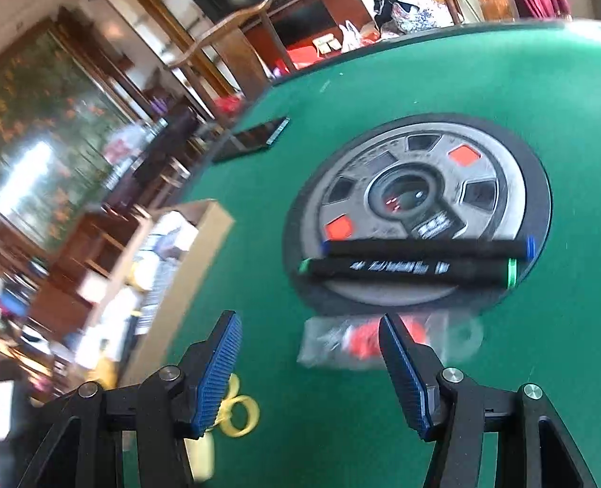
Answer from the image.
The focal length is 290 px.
how far away is the spot at pixel <185, 88> from the camera in this shot
Use inches. No need to be exact. Answer: 103 inches
I need to know if the spot at pixel <125, 164> is closer than 30 inches to the camera. (yes/no) Answer: no
Depth estimate for the spot at pixel <471, 162>, please. Use inches. No need to be exact. Answer: 8 inches
Where along the depth axis is the spot at pixel <203, 176>, counting from the camera (inches)? No need to be exact. Answer: 19 inches
